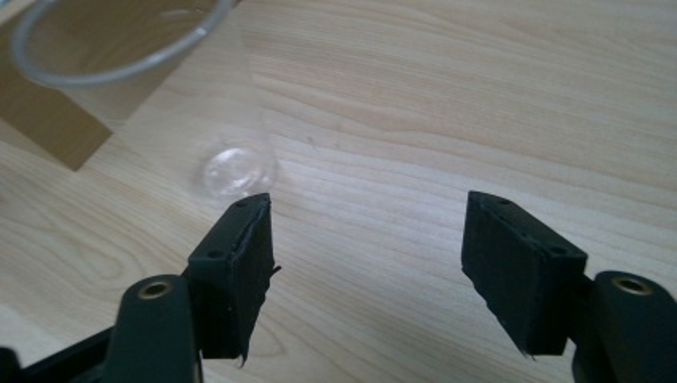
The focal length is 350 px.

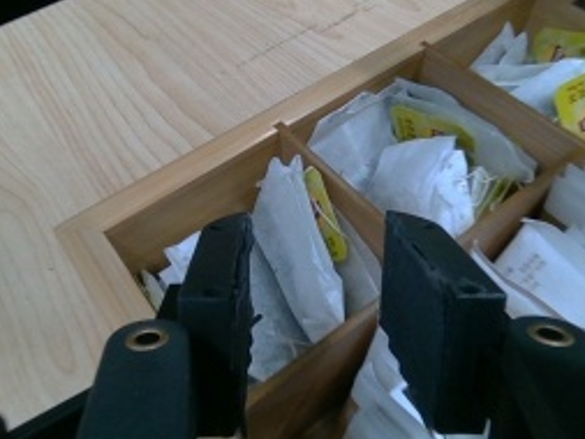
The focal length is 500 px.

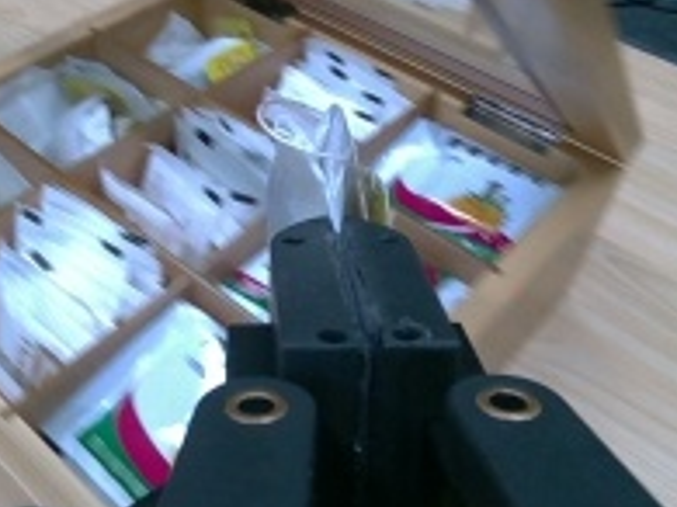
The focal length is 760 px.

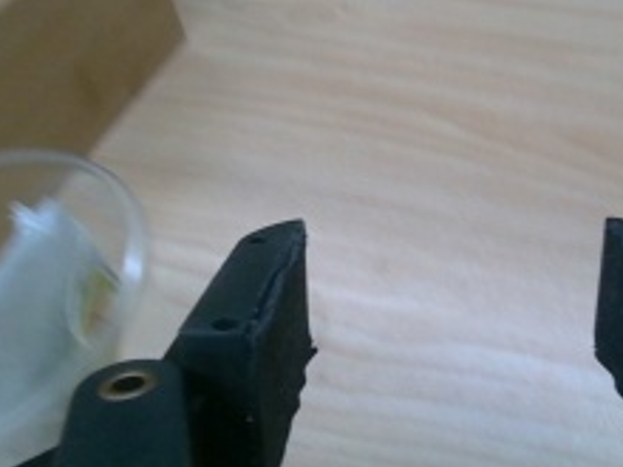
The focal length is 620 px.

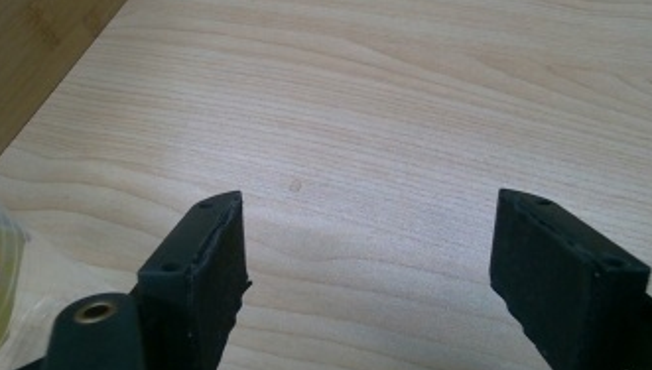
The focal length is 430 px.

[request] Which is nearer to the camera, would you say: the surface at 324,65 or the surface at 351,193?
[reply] surface at 351,193
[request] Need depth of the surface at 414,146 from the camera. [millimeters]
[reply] 176
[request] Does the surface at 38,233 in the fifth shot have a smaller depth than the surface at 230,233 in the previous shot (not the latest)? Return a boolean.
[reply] True
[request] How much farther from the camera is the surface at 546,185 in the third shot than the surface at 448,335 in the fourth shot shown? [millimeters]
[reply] 83
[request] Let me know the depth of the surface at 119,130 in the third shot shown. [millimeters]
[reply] 295
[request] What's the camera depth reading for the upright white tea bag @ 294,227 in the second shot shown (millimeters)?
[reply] 153
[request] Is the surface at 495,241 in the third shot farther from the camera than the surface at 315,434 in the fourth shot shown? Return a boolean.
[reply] True
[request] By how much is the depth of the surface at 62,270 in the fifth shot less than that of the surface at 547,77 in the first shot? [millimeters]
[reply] 34
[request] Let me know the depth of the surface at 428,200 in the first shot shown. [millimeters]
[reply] 167
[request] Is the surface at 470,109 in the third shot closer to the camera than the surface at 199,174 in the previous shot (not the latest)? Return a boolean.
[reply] False
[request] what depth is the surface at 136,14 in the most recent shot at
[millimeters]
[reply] 244
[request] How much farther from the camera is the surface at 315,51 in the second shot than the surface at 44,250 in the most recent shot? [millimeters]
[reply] 140
